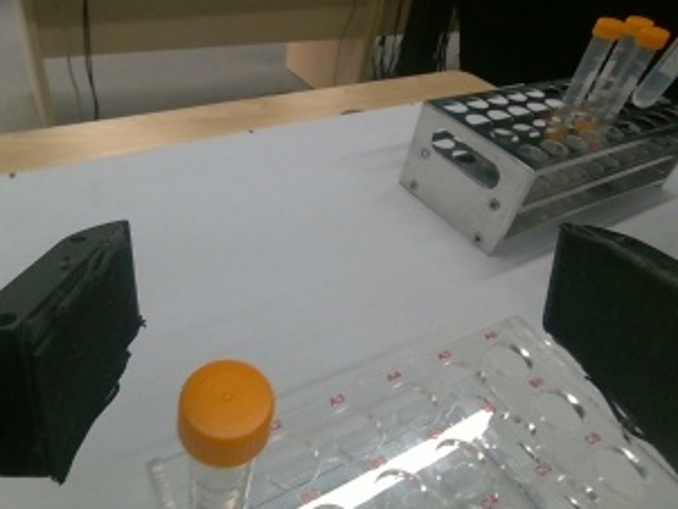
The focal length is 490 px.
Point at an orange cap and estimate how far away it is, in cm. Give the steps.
Position in the image: (226, 402)
Endpoints: (226, 361), (226, 467)
Span in pixels = 467 − 361 = 106 px
Real span ≈ 2.2 cm
Distance from the camera = focal length × real span / span in pixels = 490 × 2.2 / 106 = 10.2 cm
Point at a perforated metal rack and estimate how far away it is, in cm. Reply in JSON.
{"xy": [503, 172], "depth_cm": 32.1}
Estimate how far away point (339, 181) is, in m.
0.404
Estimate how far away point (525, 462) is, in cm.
15.8
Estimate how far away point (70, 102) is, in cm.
180.0
